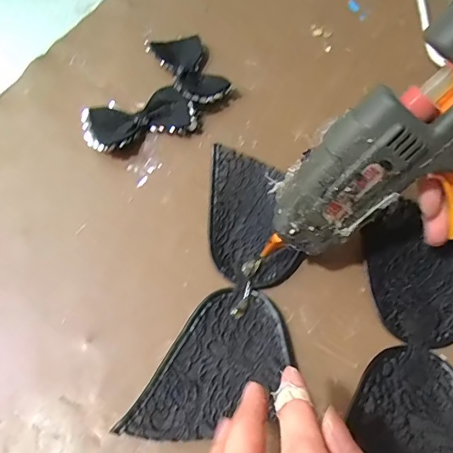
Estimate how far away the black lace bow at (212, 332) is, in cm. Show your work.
Opposite edges: (283, 171), (184, 440)
Real size ≈ 20.0 cm
Size in the image = √((283 − 184)² + (440 − 171)²) = 287 px
Focal length ≈ 430 px
Depth = focal length × real size / size in the image = 430 × 20.0 / 287 = 30.0 cm
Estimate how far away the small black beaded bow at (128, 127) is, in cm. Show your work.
Opposite edges: (82, 132), (195, 106)
Real size ≈ 9.9 cm
Size in the image = √((195 − 82)² + (132 − 106)²) = 116 px
Depth = focal length × real size / size in the image = 430 × 9.9 / 116 = 36.7 cm
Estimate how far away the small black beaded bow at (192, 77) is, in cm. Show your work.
Opposite edges: (162, 41), (208, 107)
Real size ≈ 7.3 cm
Size in the image = √((208 − 162)² + (107 − 41)²) = 80 px
Depth = focal length × real size / size in the image = 430 × 7.3 / 80 = 39.2 cm
